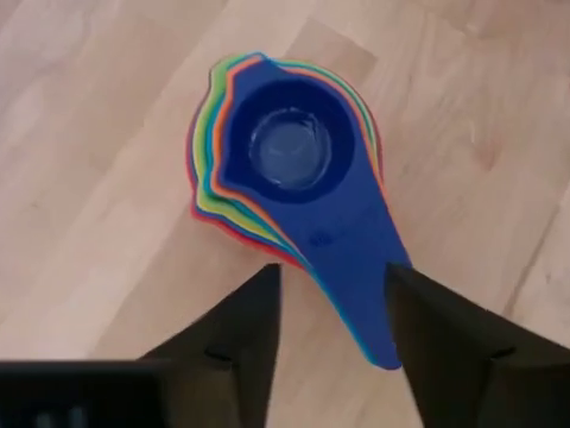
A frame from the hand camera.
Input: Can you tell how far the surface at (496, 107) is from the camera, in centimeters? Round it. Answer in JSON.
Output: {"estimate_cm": 23}
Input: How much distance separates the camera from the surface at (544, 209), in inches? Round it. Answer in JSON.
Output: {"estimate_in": 9}
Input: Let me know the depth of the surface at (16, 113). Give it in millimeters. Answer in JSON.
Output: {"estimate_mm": 215}
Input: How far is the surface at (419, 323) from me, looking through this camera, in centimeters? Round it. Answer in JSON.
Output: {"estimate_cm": 8}
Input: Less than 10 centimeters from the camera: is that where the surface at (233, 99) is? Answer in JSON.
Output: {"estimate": false}
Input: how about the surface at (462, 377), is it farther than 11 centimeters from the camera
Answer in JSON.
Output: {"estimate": false}
